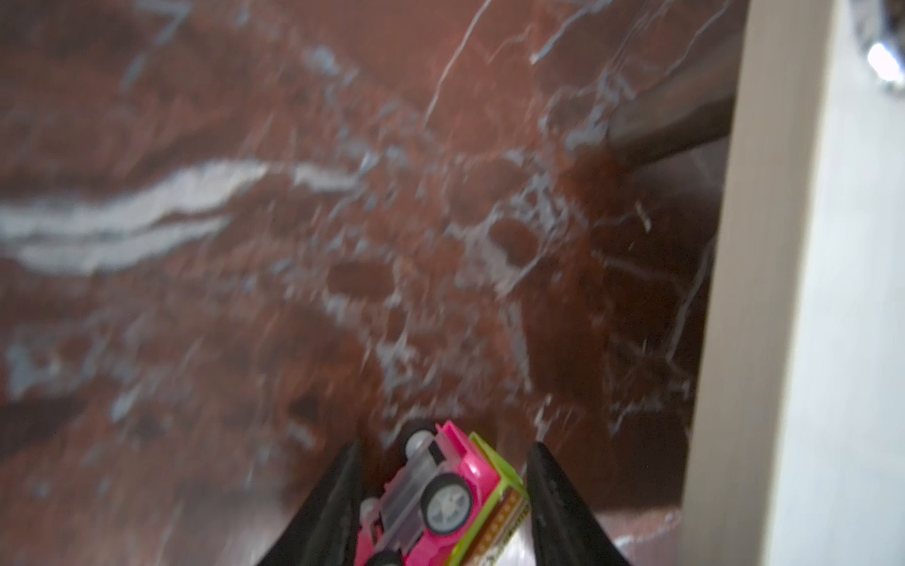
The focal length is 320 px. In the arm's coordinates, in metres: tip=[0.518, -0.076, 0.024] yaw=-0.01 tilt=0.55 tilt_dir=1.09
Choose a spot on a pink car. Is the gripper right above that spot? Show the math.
Pink car: at (416, 523)
Spot straight below the gripper: (448, 465)
Gap right in the picture ≈ -0.012 m
Gap up in the picture ≈ -0.006 m
Picture right, in the arm's axes = (cos(yaw), sin(yaw)) = (cos(-0.01), sin(-0.01)) = (1.000, -0.010)
Picture up, in the arm's axes = (-sin(yaw), cos(yaw)) = (0.010, 1.000)
Move = gap right × picture right + gap up × picture up = -0.012 × (1.000, -0.010) + (-0.006) × (0.010, 1.000) = (-0.012, -0.006) m
Goal = tip + move = (0.518, -0.076) + (-0.012, -0.006) = (0.506, -0.082) m
Length of the move = √((-0.012)² + (-0.006)²) = 0.013 m
Lined up (within 0.02 m)? 0.013 < 0.02, so yes
